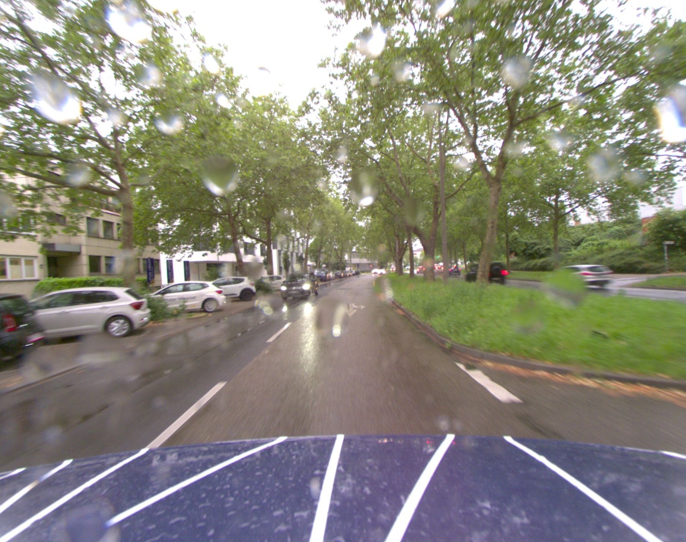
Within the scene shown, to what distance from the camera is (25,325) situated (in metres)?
6.60

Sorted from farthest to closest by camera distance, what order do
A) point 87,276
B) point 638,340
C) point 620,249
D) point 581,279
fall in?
point 620,249 > point 87,276 > point 581,279 > point 638,340

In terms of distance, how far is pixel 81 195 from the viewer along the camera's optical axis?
12.6 metres

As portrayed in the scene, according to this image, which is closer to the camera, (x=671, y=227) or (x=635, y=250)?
(x=671, y=227)

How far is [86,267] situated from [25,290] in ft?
13.3

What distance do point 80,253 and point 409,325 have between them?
25.0 m

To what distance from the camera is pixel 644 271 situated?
27298 millimetres

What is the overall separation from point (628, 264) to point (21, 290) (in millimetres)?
45779

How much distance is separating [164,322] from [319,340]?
703 cm

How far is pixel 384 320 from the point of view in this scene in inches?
421

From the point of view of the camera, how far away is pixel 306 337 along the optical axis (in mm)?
8150

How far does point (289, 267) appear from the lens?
204 feet

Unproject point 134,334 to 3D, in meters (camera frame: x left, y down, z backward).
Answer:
(6.67, 2.01, -10.38)

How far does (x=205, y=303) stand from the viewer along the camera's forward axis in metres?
14.3

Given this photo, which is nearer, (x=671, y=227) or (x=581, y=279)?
(x=581, y=279)

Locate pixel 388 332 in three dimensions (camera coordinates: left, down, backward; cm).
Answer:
(-118, 162, -855)

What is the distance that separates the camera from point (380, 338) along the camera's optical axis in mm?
7970

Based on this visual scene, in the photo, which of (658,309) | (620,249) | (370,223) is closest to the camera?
(658,309)

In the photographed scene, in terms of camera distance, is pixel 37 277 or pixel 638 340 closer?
pixel 638 340

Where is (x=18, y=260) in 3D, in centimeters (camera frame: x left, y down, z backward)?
(2066, -63, -2062)

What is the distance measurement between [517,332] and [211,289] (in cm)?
1245

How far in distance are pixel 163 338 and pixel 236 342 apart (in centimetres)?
270

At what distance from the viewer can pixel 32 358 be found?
7246 millimetres
